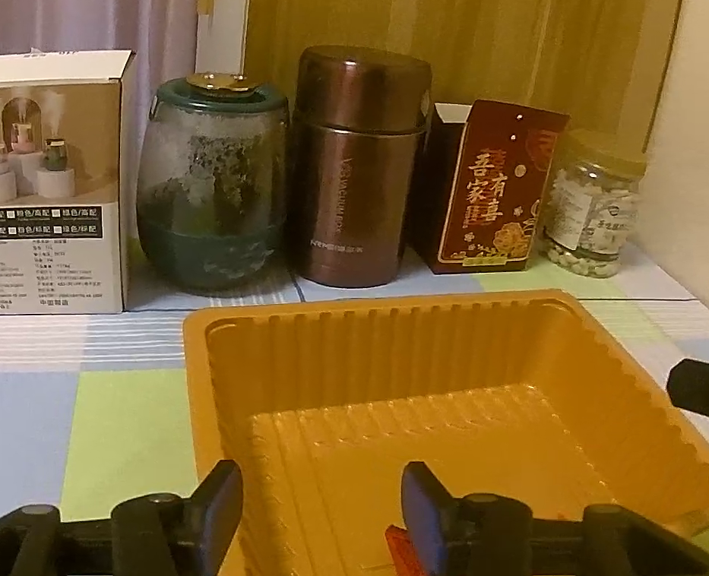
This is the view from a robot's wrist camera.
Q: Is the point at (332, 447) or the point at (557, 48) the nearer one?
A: The point at (332, 447)
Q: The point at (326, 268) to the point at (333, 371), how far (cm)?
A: About 15 cm
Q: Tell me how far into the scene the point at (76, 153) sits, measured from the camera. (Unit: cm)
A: About 34 cm
